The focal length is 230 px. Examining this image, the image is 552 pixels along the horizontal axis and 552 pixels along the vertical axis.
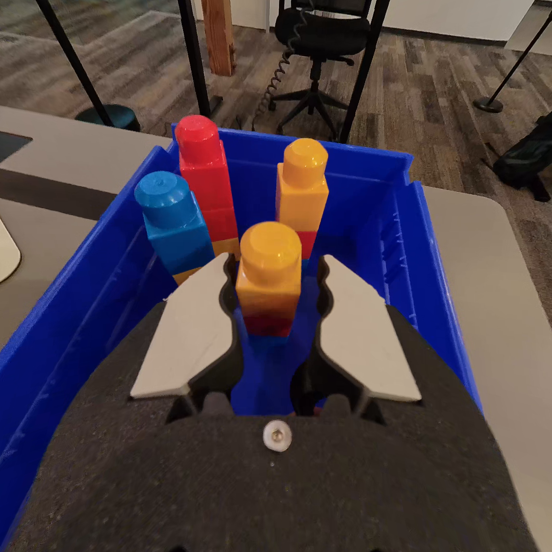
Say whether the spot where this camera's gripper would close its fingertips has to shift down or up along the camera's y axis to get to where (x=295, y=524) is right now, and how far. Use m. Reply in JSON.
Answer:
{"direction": "down", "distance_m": 0.052}

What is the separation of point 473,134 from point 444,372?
2.608m

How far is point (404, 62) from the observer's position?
2534 millimetres

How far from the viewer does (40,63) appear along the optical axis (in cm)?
206.2

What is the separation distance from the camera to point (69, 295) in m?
0.127

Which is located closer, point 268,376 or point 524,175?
point 268,376

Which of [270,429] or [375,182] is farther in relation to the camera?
[375,182]

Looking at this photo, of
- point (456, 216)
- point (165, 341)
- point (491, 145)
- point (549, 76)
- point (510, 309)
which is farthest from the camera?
point (549, 76)

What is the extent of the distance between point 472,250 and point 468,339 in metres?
0.122

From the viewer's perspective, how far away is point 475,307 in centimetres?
24.2

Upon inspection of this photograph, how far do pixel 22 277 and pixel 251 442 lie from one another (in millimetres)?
313

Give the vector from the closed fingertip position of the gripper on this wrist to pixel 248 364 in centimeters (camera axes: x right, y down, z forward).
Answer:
(-2.5, 8.8, 5.8)

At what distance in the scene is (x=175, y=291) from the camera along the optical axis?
0.095 meters

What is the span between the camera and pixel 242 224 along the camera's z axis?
28.4cm

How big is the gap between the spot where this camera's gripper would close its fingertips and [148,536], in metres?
0.120

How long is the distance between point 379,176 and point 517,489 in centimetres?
26.3

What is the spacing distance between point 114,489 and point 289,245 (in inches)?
3.30

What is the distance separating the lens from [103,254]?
0.478 feet

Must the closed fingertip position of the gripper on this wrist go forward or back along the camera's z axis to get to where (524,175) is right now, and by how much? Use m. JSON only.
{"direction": "forward", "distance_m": 1.313}

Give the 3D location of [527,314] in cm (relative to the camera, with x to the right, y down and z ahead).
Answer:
(26.1, 4.0, 24.0)

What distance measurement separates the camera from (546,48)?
2.900m

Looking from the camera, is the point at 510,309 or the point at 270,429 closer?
the point at 270,429

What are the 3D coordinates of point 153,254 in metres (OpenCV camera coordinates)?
(-0.102, -0.018, 0.193)

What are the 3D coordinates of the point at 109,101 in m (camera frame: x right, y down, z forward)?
(-1.296, -1.352, 1.798)

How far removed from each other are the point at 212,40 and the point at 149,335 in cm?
276.1

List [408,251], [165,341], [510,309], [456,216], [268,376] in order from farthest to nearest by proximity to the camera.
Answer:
[456,216] → [510,309] → [268,376] → [408,251] → [165,341]

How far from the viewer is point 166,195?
11.3cm
